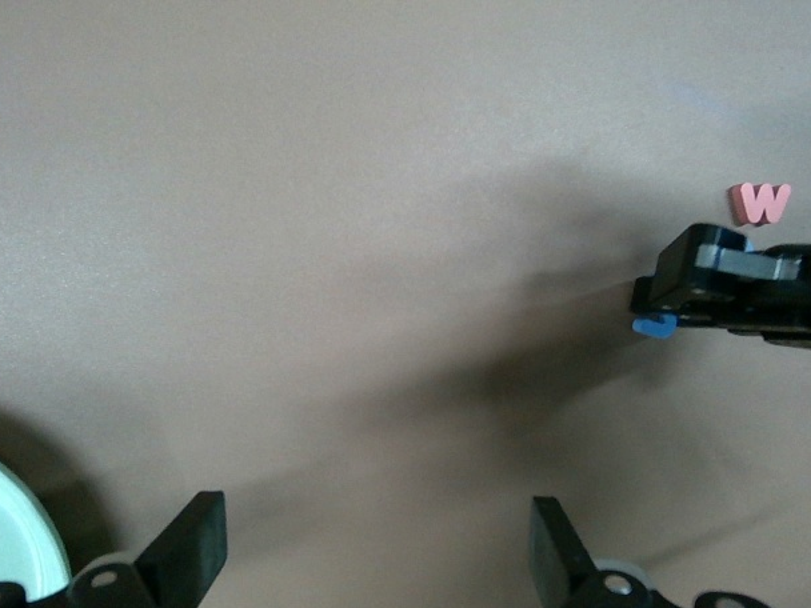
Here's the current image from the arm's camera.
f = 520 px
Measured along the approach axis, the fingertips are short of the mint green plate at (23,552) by 8.3 cm.
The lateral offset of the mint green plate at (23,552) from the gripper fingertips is 18.0 cm to the left.
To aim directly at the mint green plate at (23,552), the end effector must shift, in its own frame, down.
